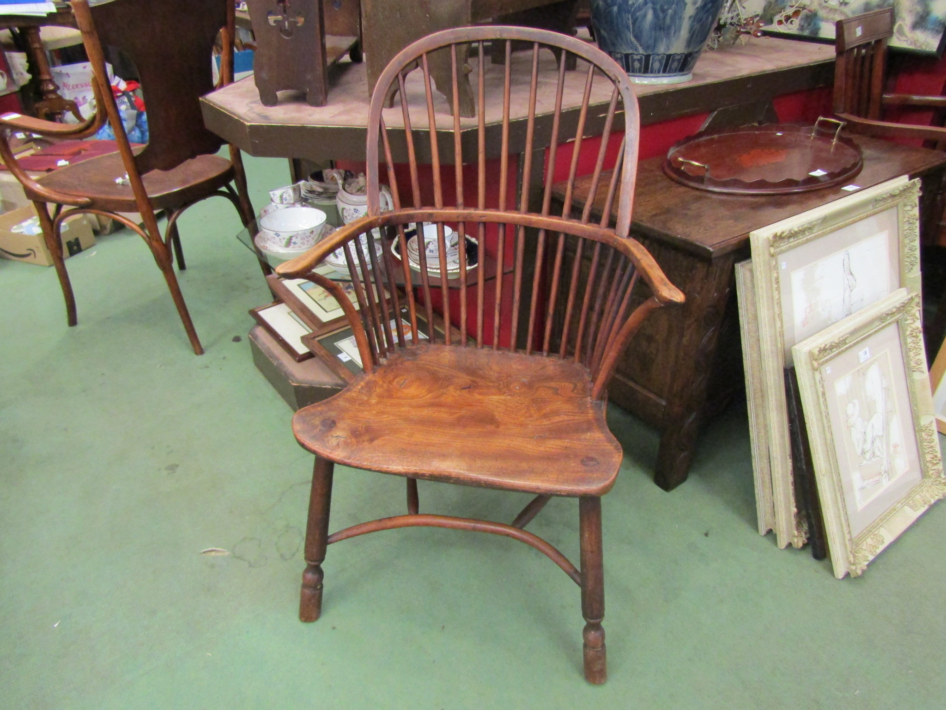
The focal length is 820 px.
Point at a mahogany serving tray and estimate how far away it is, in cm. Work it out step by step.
Location: (765, 158)
Edge pixels: (663, 164), (860, 154)
Apparent span = sqrt((860 - 663)**2 + (164 - 154)**2) = 197 px
Physical span ~ 43.4 cm
Distance from the camera = focal length * physical span / apparent span = 820 * 43.4 / 197 = 180.6 cm
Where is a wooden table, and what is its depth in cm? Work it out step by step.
Location: (659, 103)
Edge pixels: (210, 127), (830, 70)
Apparent span = sqrt((830 - 210)**2 + (127 - 70)**2) = 623 px
Physical span ~ 137.5 cm
Distance from the camera = focal length * physical span / apparent span = 820 * 137.5 / 623 = 181.0 cm
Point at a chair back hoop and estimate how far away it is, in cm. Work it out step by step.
Location: (516, 119)
Edge pixels: (368, 114), (639, 119)
Apparent span = sqrt((639 - 368)**2 + (119 - 114)**2) = 271 px
Physical span ~ 49.7 cm
Distance from the camera = focal length * physical span / apparent span = 820 * 49.7 / 271 = 150.4 cm
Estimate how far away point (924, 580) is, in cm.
157.7
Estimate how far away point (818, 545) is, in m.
1.609
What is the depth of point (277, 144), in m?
1.606
